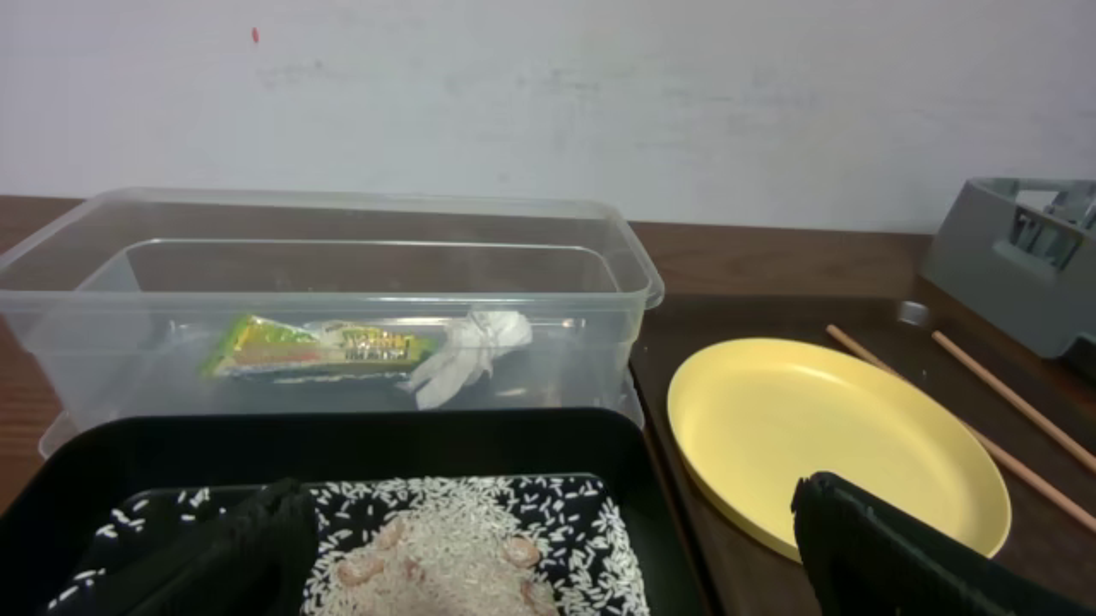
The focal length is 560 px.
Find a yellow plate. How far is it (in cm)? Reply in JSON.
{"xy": [790, 411], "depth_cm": 36.0}
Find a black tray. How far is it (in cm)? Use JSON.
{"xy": [142, 454], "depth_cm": 26.1}
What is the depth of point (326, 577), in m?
0.239
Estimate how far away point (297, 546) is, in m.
0.092
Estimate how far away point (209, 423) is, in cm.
26.1
